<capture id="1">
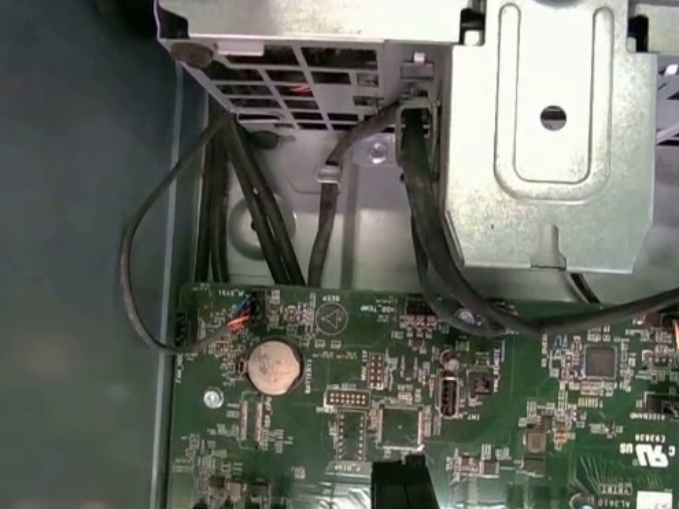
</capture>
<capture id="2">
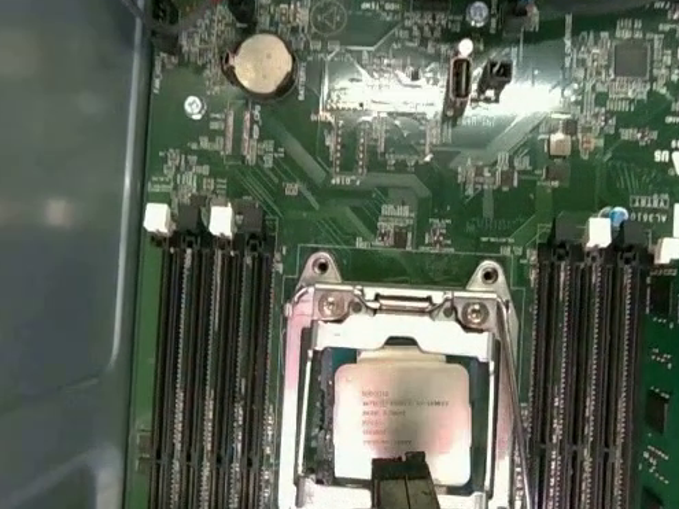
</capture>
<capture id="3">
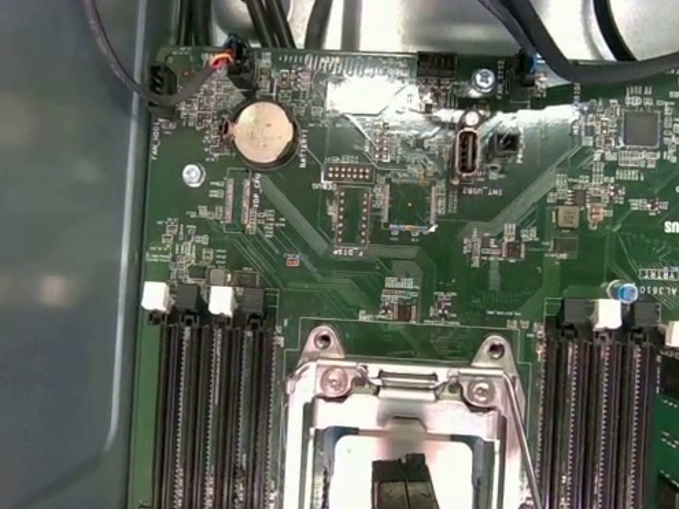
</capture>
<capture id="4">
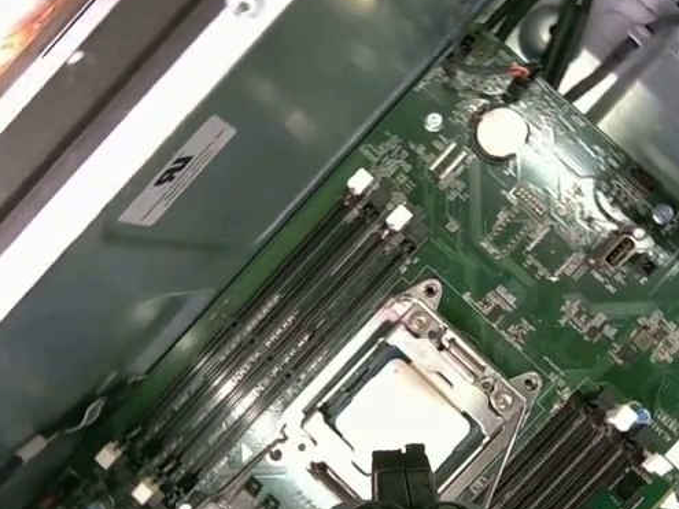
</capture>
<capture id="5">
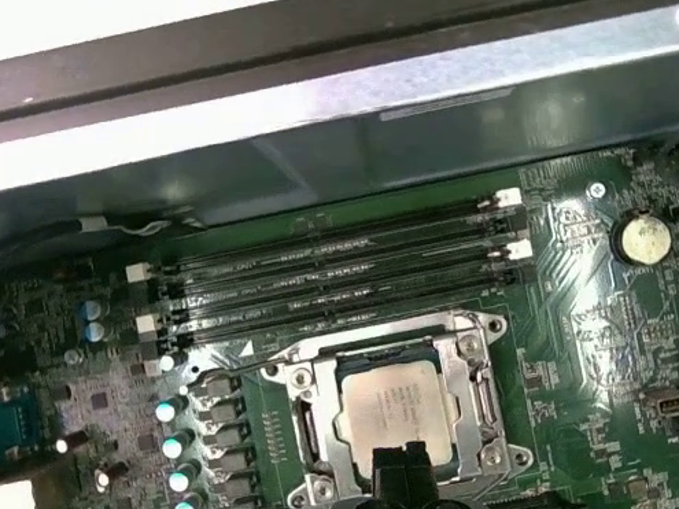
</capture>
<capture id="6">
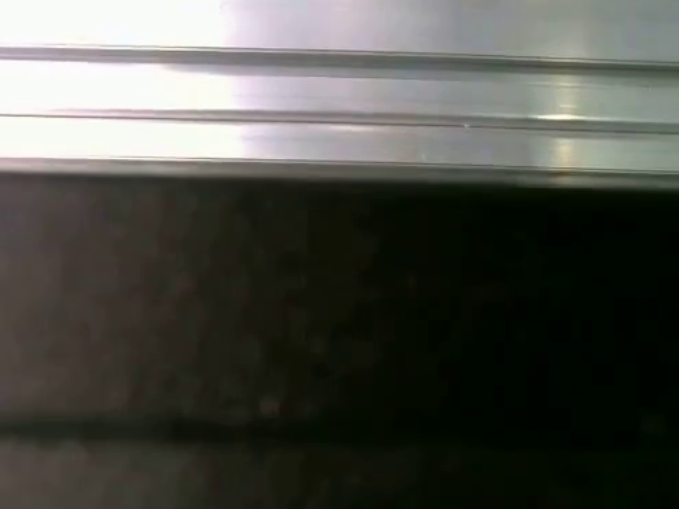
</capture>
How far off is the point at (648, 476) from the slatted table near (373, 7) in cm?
18.5
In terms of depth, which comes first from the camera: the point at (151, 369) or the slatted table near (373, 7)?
point at (151, 369)
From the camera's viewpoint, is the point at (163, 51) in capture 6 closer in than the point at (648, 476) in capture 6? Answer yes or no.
no
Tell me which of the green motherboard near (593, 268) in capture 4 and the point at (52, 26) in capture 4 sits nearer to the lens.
green motherboard near (593, 268) in capture 4
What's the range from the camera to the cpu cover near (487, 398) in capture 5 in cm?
21.4
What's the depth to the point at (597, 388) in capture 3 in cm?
16.6
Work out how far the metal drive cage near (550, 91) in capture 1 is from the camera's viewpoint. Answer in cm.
12.5
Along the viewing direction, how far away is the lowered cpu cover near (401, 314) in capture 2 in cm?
17.4
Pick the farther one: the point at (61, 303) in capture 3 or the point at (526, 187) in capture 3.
point at (526, 187) in capture 3
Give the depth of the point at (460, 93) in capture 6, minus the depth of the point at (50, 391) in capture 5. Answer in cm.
-3.8
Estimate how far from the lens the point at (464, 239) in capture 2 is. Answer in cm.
17.9
